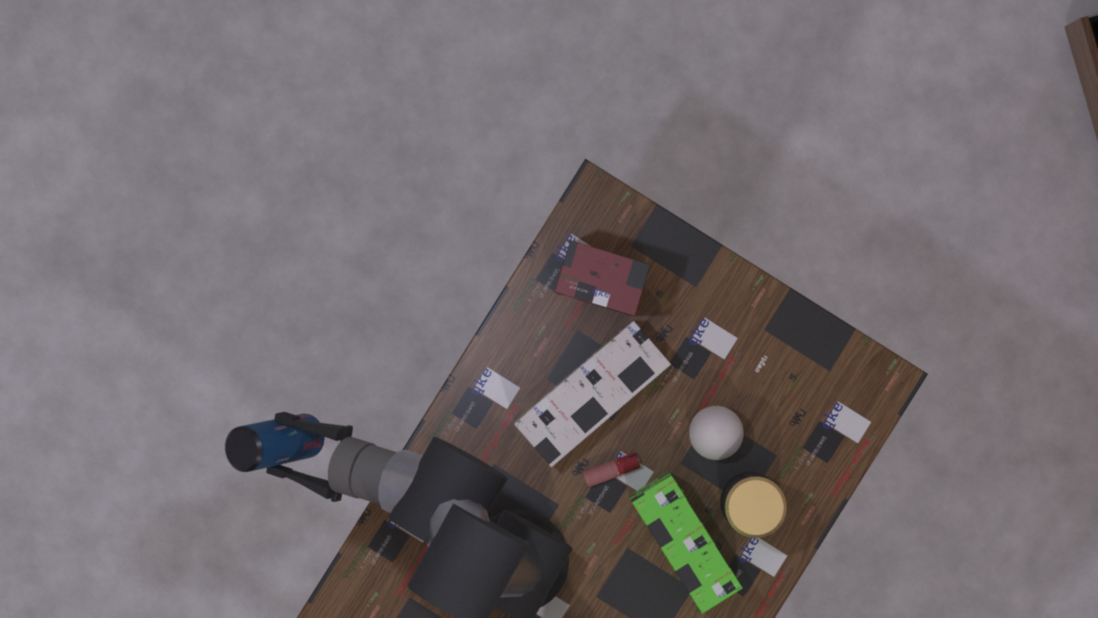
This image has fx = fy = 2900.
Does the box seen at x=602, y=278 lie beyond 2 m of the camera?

yes

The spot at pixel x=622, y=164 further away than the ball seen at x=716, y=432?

yes

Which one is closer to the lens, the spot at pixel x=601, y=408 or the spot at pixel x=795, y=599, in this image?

spot at pixel x=601, y=408

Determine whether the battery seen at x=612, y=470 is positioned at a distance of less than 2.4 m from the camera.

no

